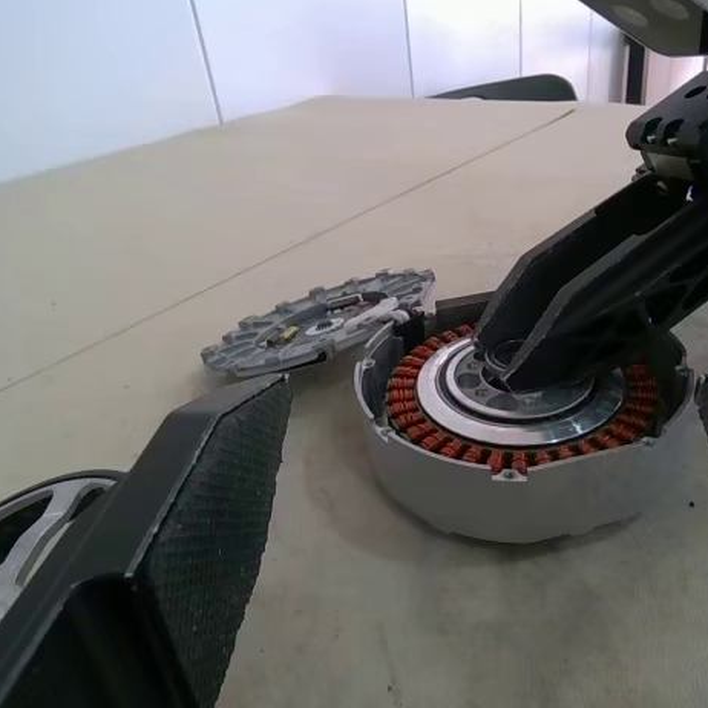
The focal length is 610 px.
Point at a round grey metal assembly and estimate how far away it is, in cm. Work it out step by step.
Position in the image: (295, 339)
Opposite edges: (213, 369), (433, 276)
Size in pixels = sqrt((433 - 213)^2 + (369 - 276)^2) = 239 px
True size ≈ 8.6 cm
Distance from the camera = focal length * true size / size in pixels = 610 * 8.6 / 239 = 21.9 cm
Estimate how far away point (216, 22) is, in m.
0.666
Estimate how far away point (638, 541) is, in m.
0.145
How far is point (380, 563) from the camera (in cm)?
14.7
